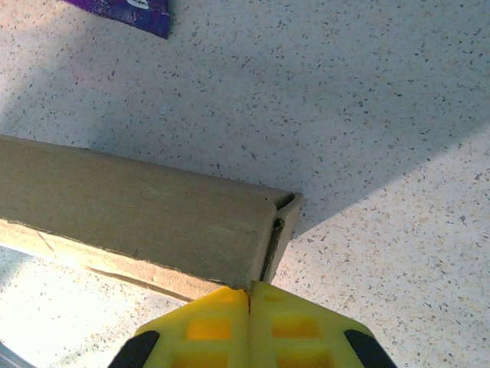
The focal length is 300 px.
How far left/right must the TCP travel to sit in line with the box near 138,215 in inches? Left: 1.6 inches
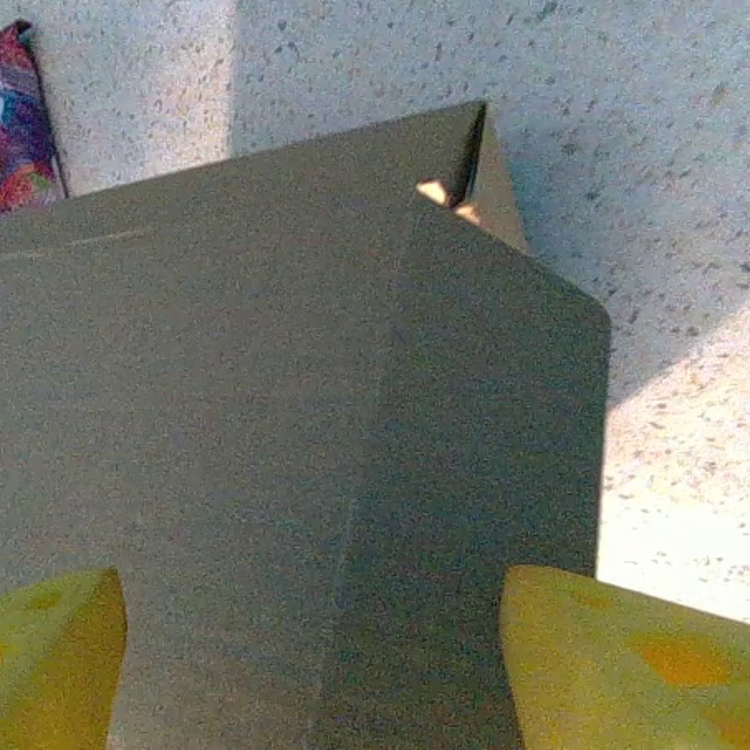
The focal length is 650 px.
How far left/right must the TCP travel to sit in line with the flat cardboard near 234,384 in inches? Left: 0.6 inches
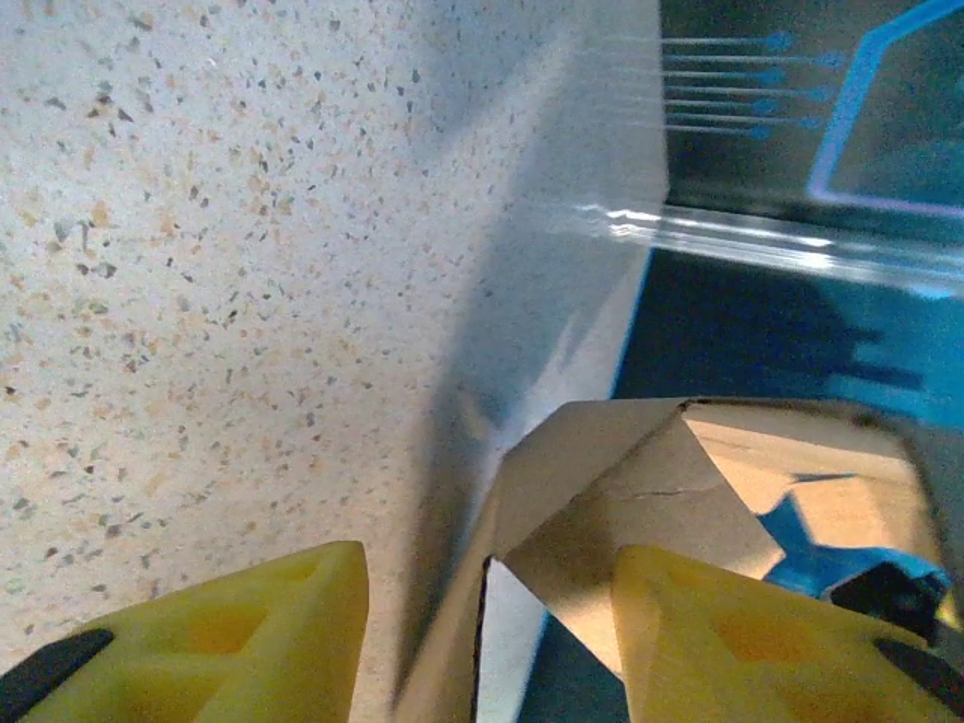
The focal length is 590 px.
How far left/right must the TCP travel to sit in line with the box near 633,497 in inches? Right: 1.2 inches
